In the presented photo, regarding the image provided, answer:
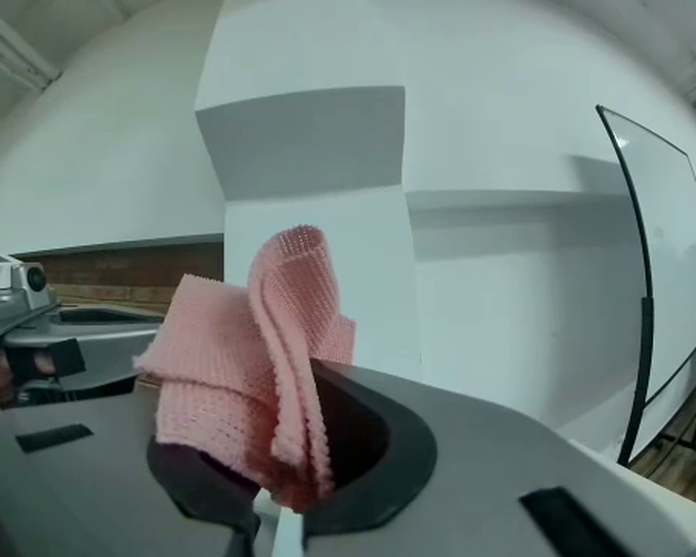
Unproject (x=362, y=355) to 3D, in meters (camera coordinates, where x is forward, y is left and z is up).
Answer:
(0.461, -0.030, -0.152)

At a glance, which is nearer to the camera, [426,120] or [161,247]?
[426,120]

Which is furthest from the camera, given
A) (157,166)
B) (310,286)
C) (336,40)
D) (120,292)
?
(120,292)

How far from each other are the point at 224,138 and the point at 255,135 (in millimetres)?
64

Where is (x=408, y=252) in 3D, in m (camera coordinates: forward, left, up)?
(0.474, -0.125, 0.052)

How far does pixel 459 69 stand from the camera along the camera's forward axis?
1.792ft

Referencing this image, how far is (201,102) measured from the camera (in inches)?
12.09

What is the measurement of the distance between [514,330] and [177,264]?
43.50 inches

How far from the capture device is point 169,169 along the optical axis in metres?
0.502

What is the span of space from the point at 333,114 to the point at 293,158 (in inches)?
4.61

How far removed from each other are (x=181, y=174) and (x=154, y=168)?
122mm

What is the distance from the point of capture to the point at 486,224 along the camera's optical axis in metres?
0.688

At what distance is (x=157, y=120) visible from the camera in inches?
19.70

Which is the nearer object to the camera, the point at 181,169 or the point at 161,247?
the point at 181,169

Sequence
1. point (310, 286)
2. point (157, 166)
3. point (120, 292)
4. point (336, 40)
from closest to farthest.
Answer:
point (310, 286) → point (336, 40) → point (157, 166) → point (120, 292)

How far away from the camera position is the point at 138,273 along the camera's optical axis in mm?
619

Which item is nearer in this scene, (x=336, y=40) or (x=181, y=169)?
(x=336, y=40)

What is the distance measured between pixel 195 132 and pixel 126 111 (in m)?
0.423

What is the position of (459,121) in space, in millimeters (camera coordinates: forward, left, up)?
(530, -319, 411)

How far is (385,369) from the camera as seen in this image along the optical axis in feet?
1.514

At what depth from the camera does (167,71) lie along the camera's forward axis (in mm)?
504

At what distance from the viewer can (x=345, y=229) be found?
47.0 centimetres

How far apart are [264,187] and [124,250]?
0.666 m
